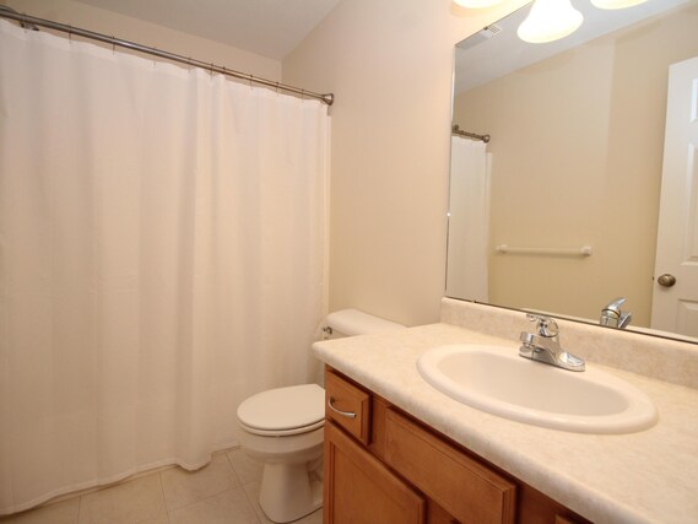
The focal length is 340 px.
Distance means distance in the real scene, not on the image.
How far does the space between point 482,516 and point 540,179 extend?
93 cm

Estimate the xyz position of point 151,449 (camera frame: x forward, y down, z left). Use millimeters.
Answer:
(1636, 902, 948)

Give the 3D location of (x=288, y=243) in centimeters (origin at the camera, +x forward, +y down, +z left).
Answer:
(189, -10, 33)

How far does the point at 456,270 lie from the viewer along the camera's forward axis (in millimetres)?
1274

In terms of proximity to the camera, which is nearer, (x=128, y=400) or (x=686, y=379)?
(x=686, y=379)

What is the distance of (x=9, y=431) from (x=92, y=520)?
1.59ft

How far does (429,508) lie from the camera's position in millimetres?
685

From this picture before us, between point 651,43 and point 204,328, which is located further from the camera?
point 204,328

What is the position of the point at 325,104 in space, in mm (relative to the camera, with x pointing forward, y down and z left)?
(1947, -907, 132)

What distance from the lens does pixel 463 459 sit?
61 centimetres

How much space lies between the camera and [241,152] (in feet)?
5.71

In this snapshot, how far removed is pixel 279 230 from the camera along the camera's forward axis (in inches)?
73.9

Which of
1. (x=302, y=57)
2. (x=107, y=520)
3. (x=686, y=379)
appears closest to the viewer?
(x=686, y=379)

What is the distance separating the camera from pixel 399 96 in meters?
1.48

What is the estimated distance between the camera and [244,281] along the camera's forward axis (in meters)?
1.80

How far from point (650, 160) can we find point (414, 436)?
0.89m

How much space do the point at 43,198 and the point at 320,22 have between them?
1.71m

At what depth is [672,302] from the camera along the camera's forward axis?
2.63 ft

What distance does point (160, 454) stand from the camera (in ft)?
5.43

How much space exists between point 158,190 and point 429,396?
58.8 inches

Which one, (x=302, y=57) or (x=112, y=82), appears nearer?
(x=112, y=82)

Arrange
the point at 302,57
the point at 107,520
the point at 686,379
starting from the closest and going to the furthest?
the point at 686,379, the point at 107,520, the point at 302,57

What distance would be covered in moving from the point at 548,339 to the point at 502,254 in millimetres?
381
